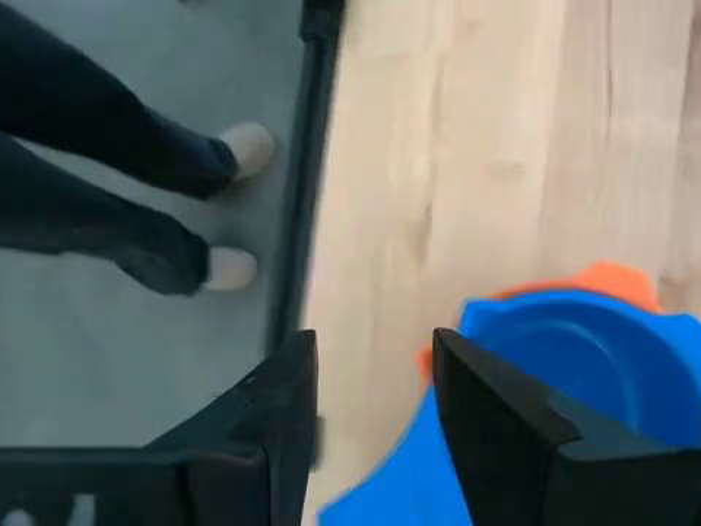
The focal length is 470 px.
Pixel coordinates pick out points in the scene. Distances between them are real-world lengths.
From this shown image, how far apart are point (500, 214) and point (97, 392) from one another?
146.2 cm

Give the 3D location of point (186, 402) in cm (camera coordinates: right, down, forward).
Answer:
(-44.6, 37.8, 126.0)

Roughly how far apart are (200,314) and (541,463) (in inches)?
49.89

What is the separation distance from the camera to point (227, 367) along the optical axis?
1.221 meters

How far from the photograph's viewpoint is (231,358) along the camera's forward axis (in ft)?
3.995

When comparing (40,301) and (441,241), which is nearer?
(441,241)

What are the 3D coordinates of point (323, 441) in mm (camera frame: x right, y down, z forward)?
(-13, 87, 228)

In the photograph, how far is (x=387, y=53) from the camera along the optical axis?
9.08 inches

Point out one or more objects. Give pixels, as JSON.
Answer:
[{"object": "blue cup", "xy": [602, 367]}]

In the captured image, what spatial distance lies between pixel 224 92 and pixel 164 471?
134.6cm

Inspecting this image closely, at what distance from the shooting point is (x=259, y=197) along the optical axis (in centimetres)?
119.5

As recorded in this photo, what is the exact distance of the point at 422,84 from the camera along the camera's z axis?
22.4 cm

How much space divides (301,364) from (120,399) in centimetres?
145.5

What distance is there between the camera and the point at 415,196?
22.1 centimetres

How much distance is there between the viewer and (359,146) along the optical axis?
23.2 centimetres

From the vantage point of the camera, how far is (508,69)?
0.694ft

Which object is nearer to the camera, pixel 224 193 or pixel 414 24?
pixel 414 24

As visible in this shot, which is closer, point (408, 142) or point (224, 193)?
point (408, 142)
